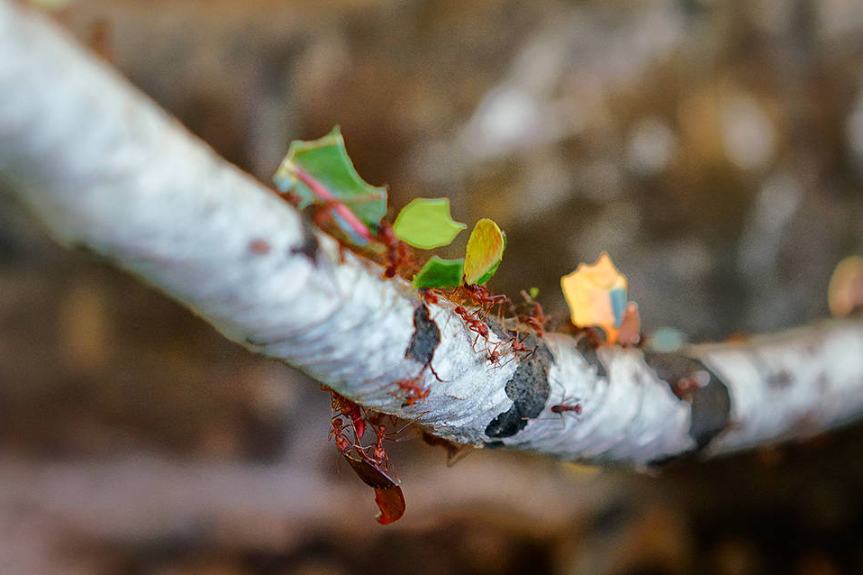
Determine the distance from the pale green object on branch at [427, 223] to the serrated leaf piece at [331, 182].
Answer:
1.4 cm
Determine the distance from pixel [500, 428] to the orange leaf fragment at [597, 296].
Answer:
3.1 cm
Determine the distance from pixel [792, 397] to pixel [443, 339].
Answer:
10.4 cm
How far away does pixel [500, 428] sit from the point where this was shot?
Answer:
13.7 cm
